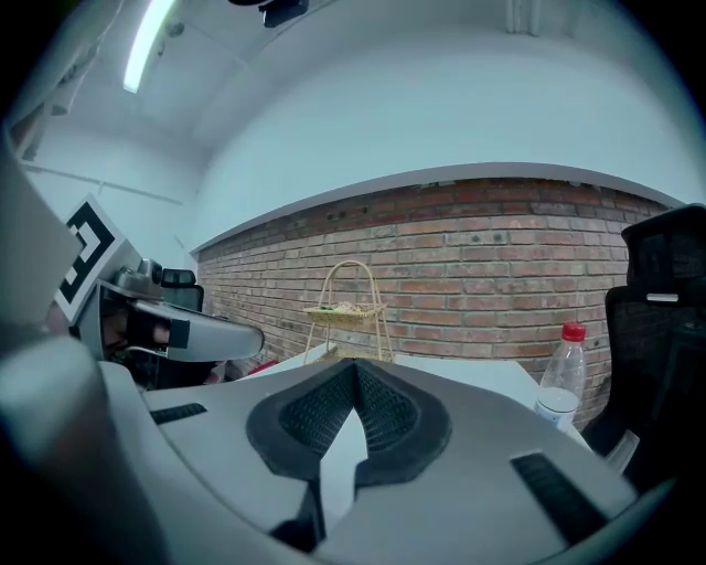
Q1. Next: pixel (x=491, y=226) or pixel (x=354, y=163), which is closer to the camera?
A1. Out of pixel (x=491, y=226) and pixel (x=354, y=163), closest to the camera is pixel (x=491, y=226).

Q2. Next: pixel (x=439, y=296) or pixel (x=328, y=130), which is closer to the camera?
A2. Out of pixel (x=439, y=296) and pixel (x=328, y=130), closest to the camera is pixel (x=439, y=296).

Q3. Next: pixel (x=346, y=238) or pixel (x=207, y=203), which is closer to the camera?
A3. Out of pixel (x=346, y=238) and pixel (x=207, y=203), closest to the camera is pixel (x=346, y=238).

